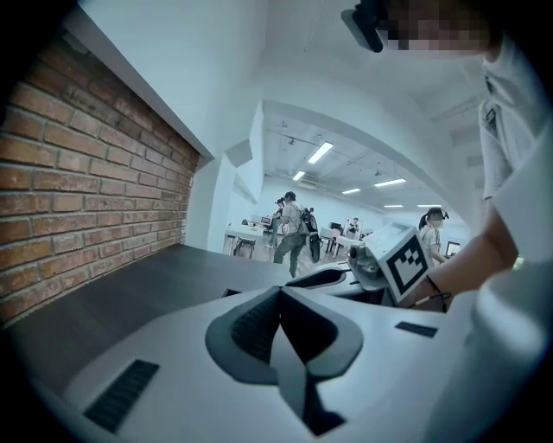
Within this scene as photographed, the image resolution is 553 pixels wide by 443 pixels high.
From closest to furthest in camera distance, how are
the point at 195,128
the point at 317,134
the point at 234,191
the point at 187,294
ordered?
the point at 187,294 < the point at 195,128 < the point at 234,191 < the point at 317,134

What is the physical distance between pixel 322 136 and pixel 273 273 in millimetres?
3140

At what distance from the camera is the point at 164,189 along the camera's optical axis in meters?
0.585

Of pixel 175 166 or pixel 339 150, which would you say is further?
pixel 339 150

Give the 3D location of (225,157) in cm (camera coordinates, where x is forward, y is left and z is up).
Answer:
(92.0, 40.4, 50.1)

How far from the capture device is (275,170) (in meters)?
4.523

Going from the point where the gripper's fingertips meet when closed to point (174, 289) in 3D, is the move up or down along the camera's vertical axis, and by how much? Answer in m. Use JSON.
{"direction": "down", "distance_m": 0.196}

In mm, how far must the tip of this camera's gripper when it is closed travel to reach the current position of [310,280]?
95

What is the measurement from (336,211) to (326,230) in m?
1.032

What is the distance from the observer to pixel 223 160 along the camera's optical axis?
903 mm

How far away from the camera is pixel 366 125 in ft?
3.450

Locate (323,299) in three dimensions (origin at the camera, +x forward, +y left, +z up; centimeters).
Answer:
(7.7, -3.1, -5.2)

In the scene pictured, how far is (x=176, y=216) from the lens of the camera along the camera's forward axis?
74.8cm

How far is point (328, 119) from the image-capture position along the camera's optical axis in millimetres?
1056

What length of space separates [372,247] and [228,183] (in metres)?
1.201

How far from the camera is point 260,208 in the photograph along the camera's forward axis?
4472mm

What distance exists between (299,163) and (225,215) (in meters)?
3.664

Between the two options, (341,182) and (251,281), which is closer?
(251,281)

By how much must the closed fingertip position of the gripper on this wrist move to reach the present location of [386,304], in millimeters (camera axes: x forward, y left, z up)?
(-2, -117, -40)

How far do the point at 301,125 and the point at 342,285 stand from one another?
317.9 centimetres

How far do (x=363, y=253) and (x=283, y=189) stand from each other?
14.584ft

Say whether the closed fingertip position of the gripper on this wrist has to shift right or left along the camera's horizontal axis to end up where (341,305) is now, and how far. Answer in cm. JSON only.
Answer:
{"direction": "right", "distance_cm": 3.0}

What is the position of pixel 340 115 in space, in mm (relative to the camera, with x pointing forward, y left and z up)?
(1019, -634, 1071)

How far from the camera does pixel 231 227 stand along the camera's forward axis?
185.9cm

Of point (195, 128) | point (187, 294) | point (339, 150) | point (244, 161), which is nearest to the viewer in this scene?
point (187, 294)

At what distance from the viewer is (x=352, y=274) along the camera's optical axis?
155 millimetres
